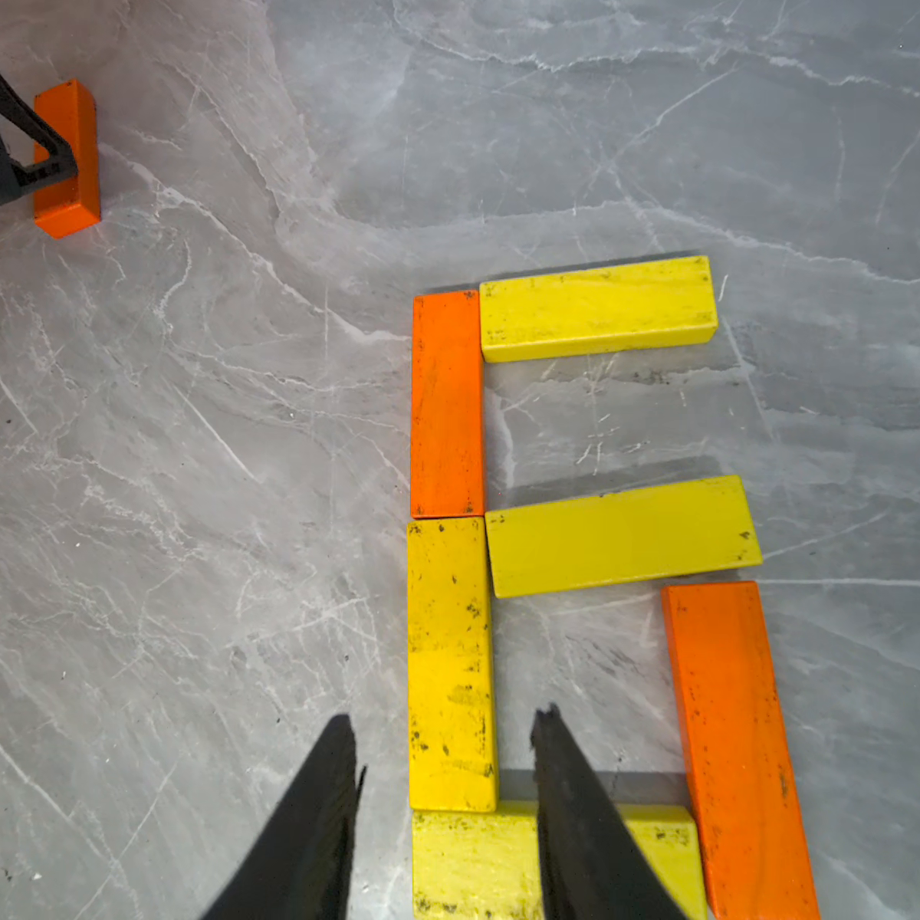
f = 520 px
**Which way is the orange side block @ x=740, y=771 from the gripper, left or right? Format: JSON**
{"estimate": "right"}

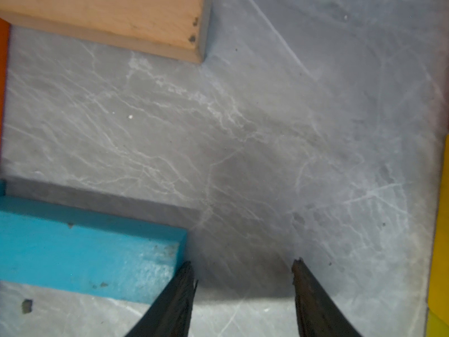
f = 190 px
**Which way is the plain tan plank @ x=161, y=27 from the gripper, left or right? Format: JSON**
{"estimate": "left"}

